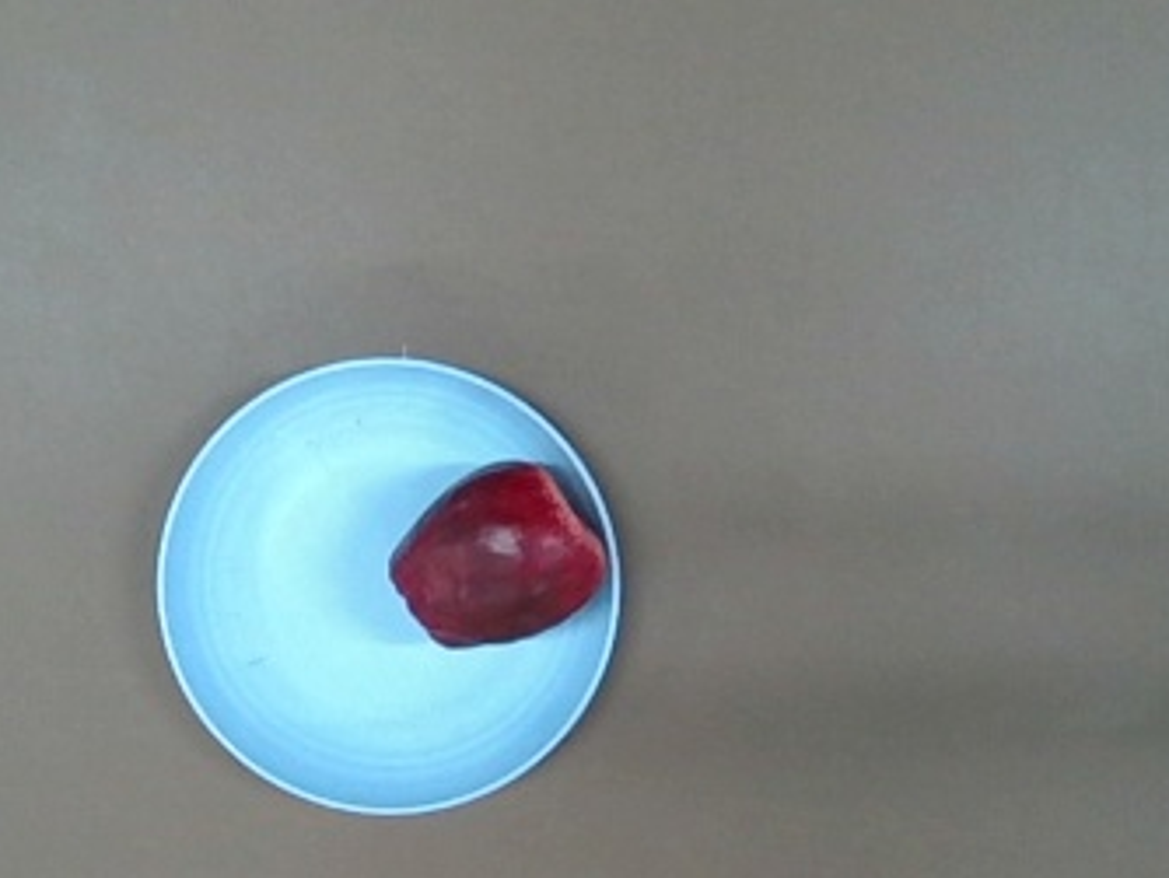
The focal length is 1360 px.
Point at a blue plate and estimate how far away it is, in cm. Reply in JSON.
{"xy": [306, 662], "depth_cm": 60.5}
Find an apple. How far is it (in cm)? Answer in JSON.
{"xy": [498, 564], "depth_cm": 53.5}
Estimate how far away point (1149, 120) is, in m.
0.583
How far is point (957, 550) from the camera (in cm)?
60.8
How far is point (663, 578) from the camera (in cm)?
60.9
